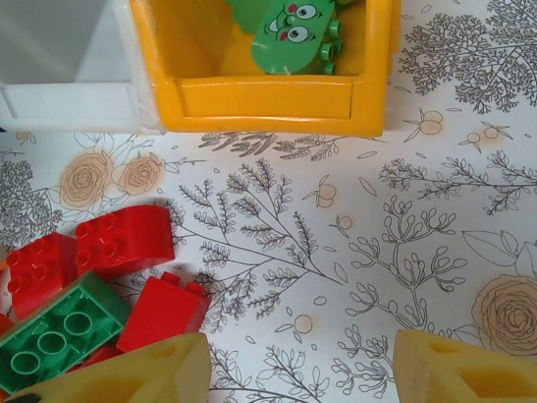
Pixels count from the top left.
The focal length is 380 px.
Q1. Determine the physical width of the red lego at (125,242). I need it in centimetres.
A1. ~3.4 cm

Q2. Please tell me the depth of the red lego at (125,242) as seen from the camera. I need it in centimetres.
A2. ~20.4 cm

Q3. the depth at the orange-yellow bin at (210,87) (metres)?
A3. ~0.193 m

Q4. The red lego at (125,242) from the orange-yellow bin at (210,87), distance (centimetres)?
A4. ~9.3 cm

